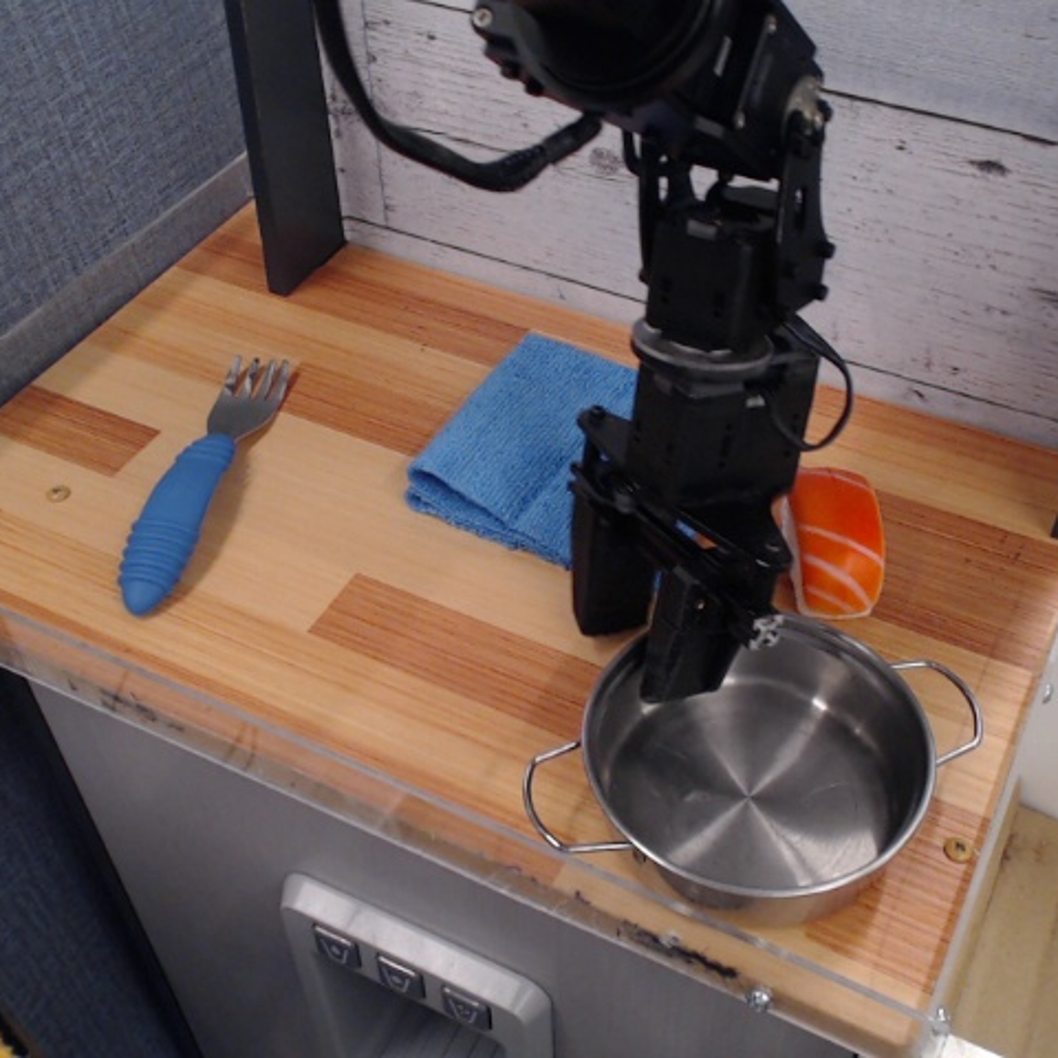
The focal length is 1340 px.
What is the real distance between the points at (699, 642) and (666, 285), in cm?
10.8
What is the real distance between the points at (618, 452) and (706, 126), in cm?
12.2
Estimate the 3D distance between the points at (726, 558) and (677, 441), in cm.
3.6
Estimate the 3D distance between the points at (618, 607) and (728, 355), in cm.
11.0
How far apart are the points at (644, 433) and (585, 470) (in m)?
0.05
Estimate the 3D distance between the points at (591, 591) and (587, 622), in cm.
1.2
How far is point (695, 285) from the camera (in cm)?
36.1
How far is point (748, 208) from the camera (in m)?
0.37
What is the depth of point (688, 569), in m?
0.38
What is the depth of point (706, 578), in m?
0.38
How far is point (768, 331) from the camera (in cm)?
38.5
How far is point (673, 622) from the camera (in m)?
0.39
